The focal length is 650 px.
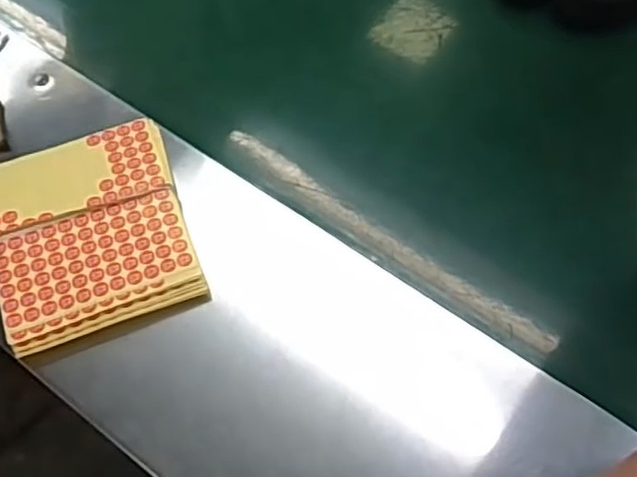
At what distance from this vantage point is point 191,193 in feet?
5.686

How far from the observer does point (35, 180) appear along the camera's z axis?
0.591m

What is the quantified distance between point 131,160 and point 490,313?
342mm

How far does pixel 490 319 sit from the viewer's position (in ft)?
1.698

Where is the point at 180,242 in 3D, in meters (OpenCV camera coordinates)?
(-0.115, 0.005, 0.548)

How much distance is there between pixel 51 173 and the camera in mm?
592

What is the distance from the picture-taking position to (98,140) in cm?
60.9

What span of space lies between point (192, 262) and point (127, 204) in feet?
0.272

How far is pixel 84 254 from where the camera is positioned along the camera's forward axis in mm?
547

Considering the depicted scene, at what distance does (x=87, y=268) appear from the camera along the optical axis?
1.773 feet

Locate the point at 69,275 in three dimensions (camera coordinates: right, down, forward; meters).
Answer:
(-0.203, 0.032, 0.537)

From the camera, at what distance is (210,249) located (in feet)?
5.861

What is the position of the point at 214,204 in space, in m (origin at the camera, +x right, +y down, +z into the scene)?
(-0.276, -0.085, 1.750)

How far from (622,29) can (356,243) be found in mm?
369

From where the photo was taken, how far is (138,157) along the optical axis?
595 mm
